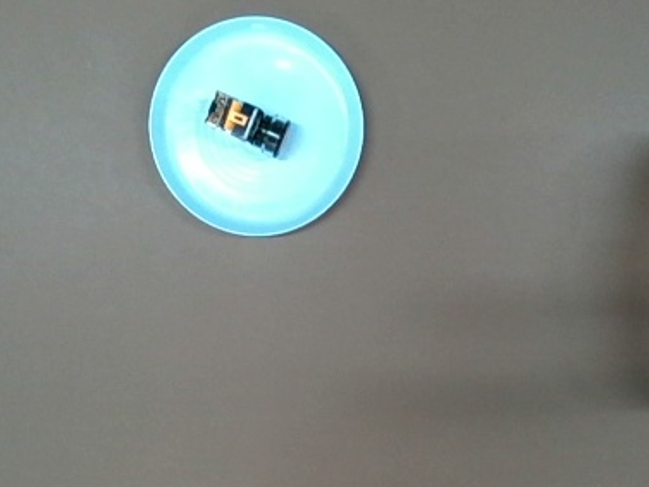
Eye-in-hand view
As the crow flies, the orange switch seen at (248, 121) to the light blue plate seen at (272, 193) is 68 mm.
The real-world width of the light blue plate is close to 186 mm.
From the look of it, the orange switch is 554 mm from the camera.
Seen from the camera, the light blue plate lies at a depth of 594 mm.
